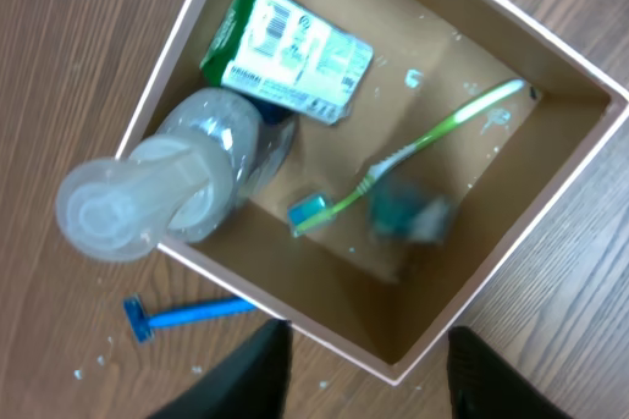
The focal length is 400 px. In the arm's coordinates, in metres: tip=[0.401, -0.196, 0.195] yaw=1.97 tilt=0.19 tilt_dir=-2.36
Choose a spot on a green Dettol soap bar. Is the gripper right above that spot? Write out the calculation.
Green Dettol soap bar: at (282, 56)
Going straight down, the gripper lands at: (386, 171)
Offset right in the picture ≈ -0.055 m
Offset up in the picture ≈ 0.074 m
Picture right, in the arm's axes = (cos(yaw), sin(yaw)) = (cos(1.97), sin(1.97)) = (-0.389, 0.921)
Picture up, in the arm's axes = (-sin(yaw), cos(yaw)) = (-0.921, -0.389)
Move = offset right × picture right + offset up × picture up = -0.055 × (-0.389, 0.921) + 0.074 × (-0.921, -0.389) = (-0.047, -0.079) m
Goal = tip + move = (0.401, -0.196) + (-0.047, -0.079) = (0.354, -0.275) m
Distance to move = √((-0.047)² + (-0.079)²) = 0.092 m
Lined up (within 0.02 m)? 0.092 ≥ 0.02, so no
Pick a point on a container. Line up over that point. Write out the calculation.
Container: at (374, 297)
Going straight down, the gripper lands at: (386, 171)
Offset right in the picture ≈ -0.005 m
Offset up in the picture ≈ -0.085 m
Picture right, in the arm's axes = (cos(yaw), sin(yaw)) = (cos(1.97), sin(1.97)) = (-0.389, 0.921)
Picture up, in the arm's axes = (-sin(yaw), cos(yaw)) = (-0.921, -0.389)
Move = offset right × picture right + offset up × picture up = -0.005 × (-0.389, 0.921) + (-0.085) × (-0.921, -0.389) = (0.080, 0.028) m
Goal = tip + move = (0.401, -0.196) + (0.080, 0.028) = (0.481, -0.168) m
Distance to move = √(0.080² + 0.028²) = 0.085 m
Lined up already (within 0.02 m)? 0.085 ≥ 0.02, so no
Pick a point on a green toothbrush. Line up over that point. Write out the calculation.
Green toothbrush: at (505, 89)
Going straight down, the gripper lands at: (386, 171)
Offset right in the picture ≈ 0.077 m
Offset up in the picture ≈ 0.059 m
Picture right, in the arm's axes = (cos(yaw), sin(yaw)) = (cos(1.97), sin(1.97)) = (-0.389, 0.921)
Picture up, in the arm's axes = (-sin(yaw), cos(yaw)) = (-0.921, -0.389)
Move = offset right × picture right + offset up × picture up = 0.077 × (-0.389, 0.921) + 0.059 × (-0.921, -0.389) = (-0.084, 0.048) m
Goal = tip + move = (0.401, -0.196) + (-0.084, 0.048) = (0.317, -0.148) m
Distance to move = √((-0.084)² + 0.048²) = 0.097 m
Lined up already (within 0.02 m)? 0.097 ≥ 0.02, so no
